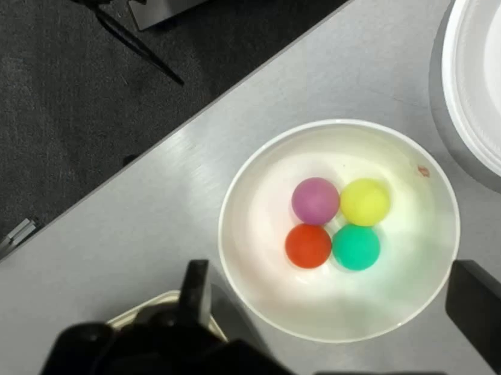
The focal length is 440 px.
Relative to the green ball located at column 356, row 239, the pink-purple ball located at column 315, row 194 is, in the camera's directions, 3.6 centimeters left, 3.8 centimeters up and 0.9 centimeters back.
the location of the white bowl located at column 331, row 304 relative to the green ball located at column 356, row 239, in camera left/right, up/down, forward/back: 1.6 centimeters left, 6.0 centimeters down and 2.1 centimeters forward
Toward the red ball located at column 307, row 241, the white bowl located at column 331, row 304 needs a camera-frame move of 2.3 centimeters left, 5.8 centimeters up and 1.2 centimeters back.
